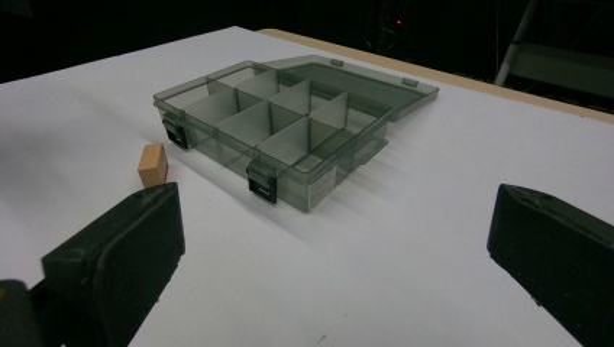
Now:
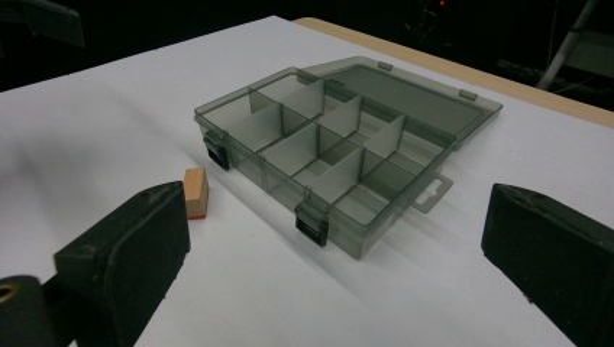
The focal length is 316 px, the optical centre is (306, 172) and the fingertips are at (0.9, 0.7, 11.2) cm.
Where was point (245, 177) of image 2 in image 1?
[204, 155]
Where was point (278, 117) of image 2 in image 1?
[234, 101]
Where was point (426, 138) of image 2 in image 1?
[368, 112]
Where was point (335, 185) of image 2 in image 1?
[284, 150]
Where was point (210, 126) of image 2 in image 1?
[168, 108]
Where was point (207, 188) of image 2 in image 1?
[166, 164]
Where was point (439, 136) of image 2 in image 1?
[378, 109]
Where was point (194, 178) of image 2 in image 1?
[152, 151]
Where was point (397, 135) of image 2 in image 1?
[343, 112]
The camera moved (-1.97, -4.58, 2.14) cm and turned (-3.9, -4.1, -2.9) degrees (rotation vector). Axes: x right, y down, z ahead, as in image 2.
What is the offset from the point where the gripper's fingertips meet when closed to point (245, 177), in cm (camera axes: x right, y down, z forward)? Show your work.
Match in image 1: (204, 155)
Lens distortion: small
With the camera's turn undone = (204, 155) rotated by (3.9, 4.1, 2.9) degrees = (229, 129)
Disparity in y = 129 - 177 = -48 px
Pixels from centre = 129 - 172 = -43 px
Depth = (focal length * move down - pixels from centre * move ahead) / disparity = (316 * (-4.58) - (-43) * 2.14) / (-48) = (-1447.28 - (-92.02)) / (-48) = -1355.26 / (-48) = 28.2 cm
Right of the camera = (x - centre x) * depth / focal length = (245 - 306) * 28.2 / 316 = -5.4 cm
Down from the camera = (y - centre y) * depth / focal length = (177 - 172) * 28.2 / 316 = 0.4 cm
From the fingertips = (right, down, depth) - fingertips = (-5.4, 0.4, 28.2) - (0.9, 0.7, 11.2) = (-6.3, -0.3, 17.0) cm
Is that point where the fingertips would close? no
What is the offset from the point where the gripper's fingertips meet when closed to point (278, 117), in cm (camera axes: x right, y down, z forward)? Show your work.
Match in image 1: (234, 101)
Lens distortion: small
With the camera's turn undone = (234, 101) rotated by (3.9, 4.1, 2.9) degrees = (261, 76)
Disparity in y = 76 - 117 = -41 px
Pixels from centre = 76 - 172 = -96 px
Depth = (focal length * move down - pixels from centre * move ahead) / disparity = (316 * (-4.58) - (-96) * 2.14) / (-41) = (-1447.28 - (-205.44)) / (-41) = -1241.84 / (-41) = 30.3 cm
Right of the camera = (x - centre x) * depth / focal length = (278 - 306) * 30.3 / 316 = -2.7 cm
Down from the camera = (y - centre y) * depth / focal length = (117 - 172) * 30.3 / 316 = -5.3 cm
From the fingertips = (right, down, depth) - fingertips = (-2.7, -5.3, 30.3) - (0.9, 0.7, 11.2) = (-3.6, -6.0, 19.1) cm
Is that point where the fingertips would close? no
